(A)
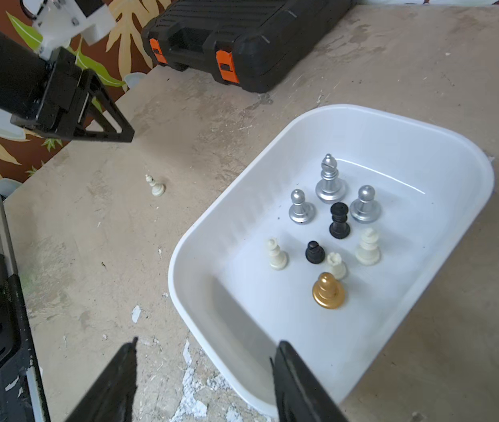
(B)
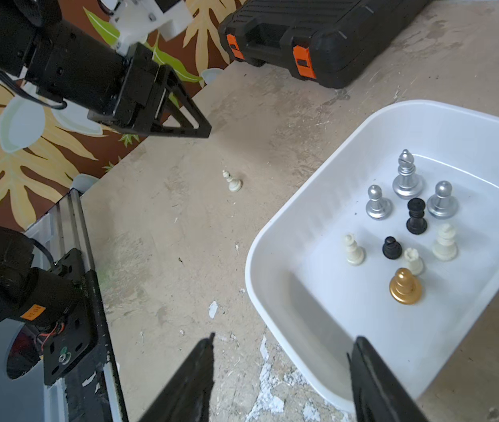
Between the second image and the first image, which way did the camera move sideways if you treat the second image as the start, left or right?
right
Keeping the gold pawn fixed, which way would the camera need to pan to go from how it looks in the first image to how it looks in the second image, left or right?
left
